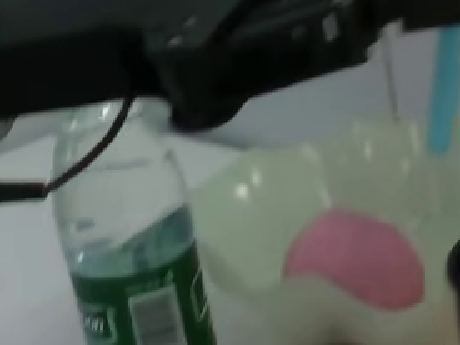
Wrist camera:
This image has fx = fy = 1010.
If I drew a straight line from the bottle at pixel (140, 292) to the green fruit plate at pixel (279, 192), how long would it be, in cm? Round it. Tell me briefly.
Just about 19 centimeters.
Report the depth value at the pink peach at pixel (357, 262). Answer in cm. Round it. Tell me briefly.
Estimated at 46 centimeters.
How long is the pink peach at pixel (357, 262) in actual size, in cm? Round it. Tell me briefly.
close to 6 centimeters
